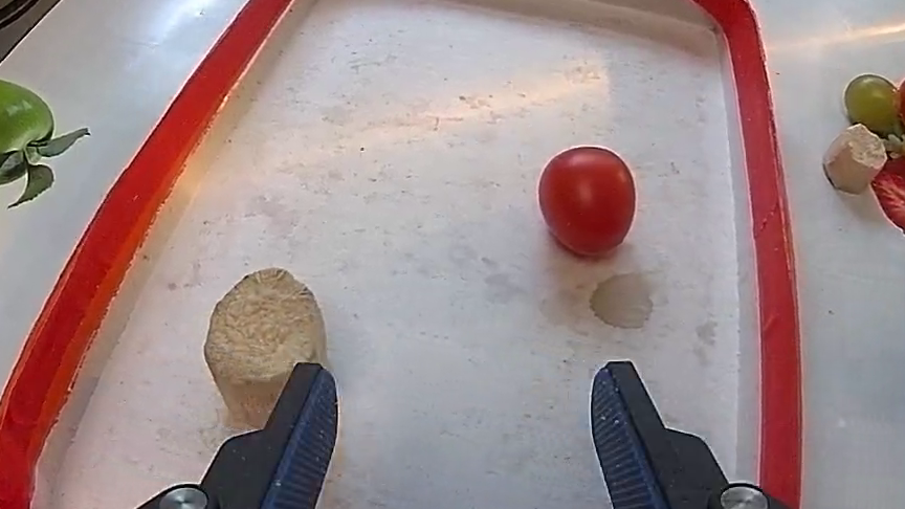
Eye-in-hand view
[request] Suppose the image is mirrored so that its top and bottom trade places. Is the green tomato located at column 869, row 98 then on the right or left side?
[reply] right
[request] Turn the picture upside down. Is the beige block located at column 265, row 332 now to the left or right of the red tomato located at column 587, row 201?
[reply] right
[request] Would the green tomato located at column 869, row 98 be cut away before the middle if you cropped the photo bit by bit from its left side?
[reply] no
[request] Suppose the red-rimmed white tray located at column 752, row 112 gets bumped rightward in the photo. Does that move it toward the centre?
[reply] no
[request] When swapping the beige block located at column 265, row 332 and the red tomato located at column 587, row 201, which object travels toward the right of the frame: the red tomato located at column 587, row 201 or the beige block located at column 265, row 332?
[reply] the beige block
